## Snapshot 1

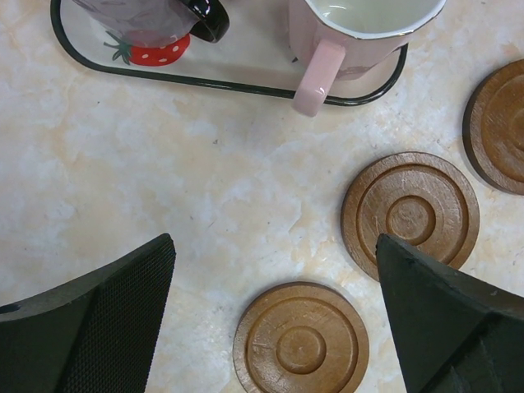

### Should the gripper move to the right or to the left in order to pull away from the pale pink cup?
left

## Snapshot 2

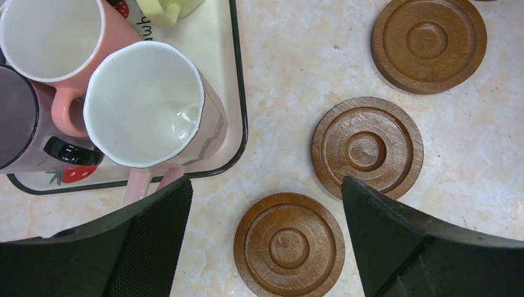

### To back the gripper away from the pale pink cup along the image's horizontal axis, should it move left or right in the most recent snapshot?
right

